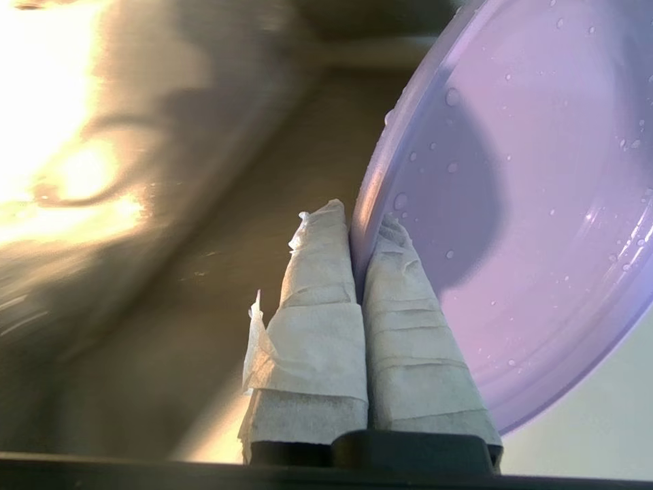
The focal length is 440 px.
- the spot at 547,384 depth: 20.9cm
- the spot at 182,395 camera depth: 31.4cm
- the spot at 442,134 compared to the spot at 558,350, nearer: the spot at 442,134
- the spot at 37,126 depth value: 36.2cm
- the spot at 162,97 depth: 40.2cm
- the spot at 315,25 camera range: 41.8cm
